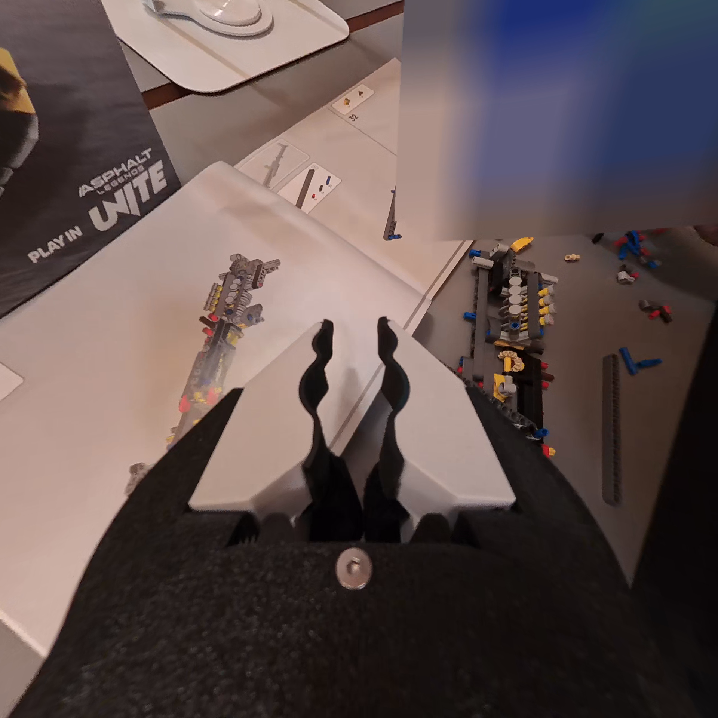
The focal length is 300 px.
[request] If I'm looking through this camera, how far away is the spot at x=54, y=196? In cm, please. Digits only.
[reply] 15.9
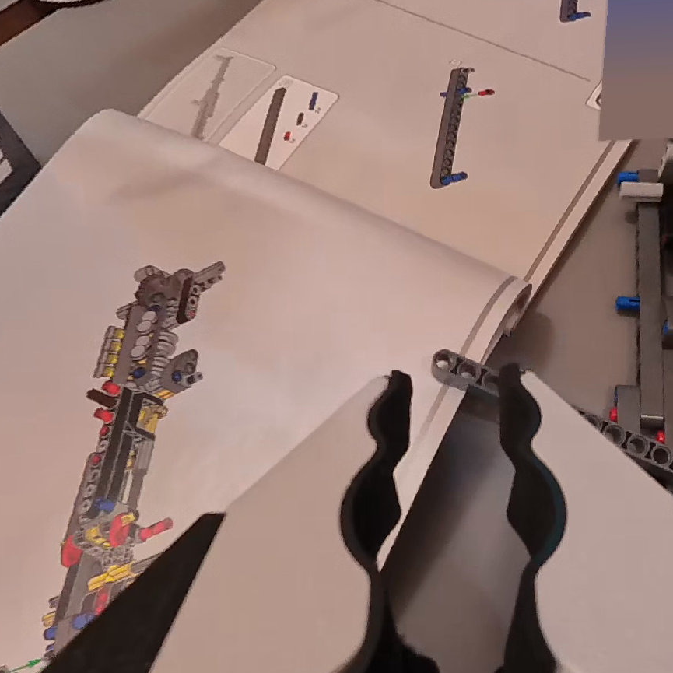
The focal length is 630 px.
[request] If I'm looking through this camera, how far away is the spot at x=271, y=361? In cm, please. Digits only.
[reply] 22.4
